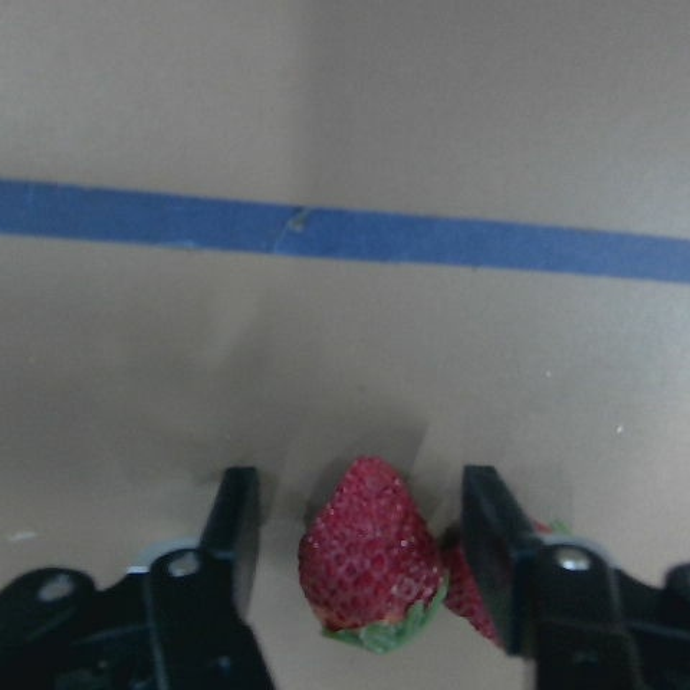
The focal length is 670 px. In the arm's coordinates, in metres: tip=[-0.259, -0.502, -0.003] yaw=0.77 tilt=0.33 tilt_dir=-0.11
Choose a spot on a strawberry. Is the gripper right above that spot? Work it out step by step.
Strawberry: pixel (371, 567)
Where the gripper would land: (359, 506)
Error right in the picture ≈ -0.002 m
Error up in the picture ≈ 0.001 m
Picture right, in the arm's axes = (cos(yaw), sin(yaw)) = (cos(0.77), sin(0.77)) = (0.718, 0.696)
Picture up, in the arm's axes = (-sin(yaw), cos(yaw)) = (-0.696, 0.718)
Move = error right · picture right + error up · picture up = -0.002 · (0.718, 0.696) + 0.001 · (-0.696, 0.718) = (-0.002, -0.001) m
Target = tip + move = (-0.259, -0.502) + (-0.002, -0.001) = (-0.261, -0.503) m
Length of the move = √((-0.002)² + (-0.001)²) = 0.002 m
Lined up (within 0.02 m)? 0.002 < 0.02, so yes
